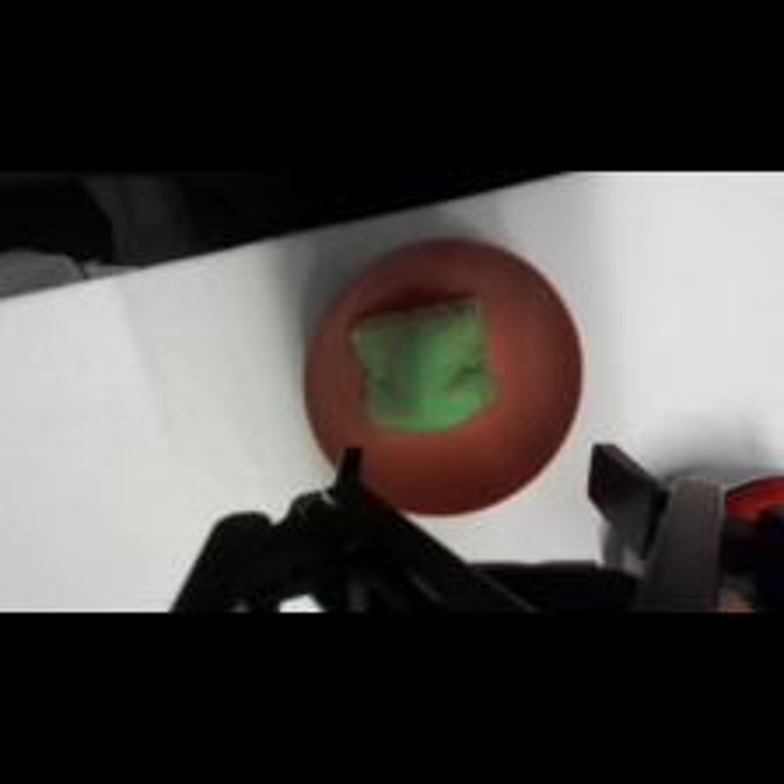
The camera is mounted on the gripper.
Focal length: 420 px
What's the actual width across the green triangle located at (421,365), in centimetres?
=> 8.5 cm
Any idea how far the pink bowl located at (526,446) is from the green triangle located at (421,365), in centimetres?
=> 9.3 cm
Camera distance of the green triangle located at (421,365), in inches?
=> 10.9 in
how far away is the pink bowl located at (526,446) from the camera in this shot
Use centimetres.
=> 29.3 cm
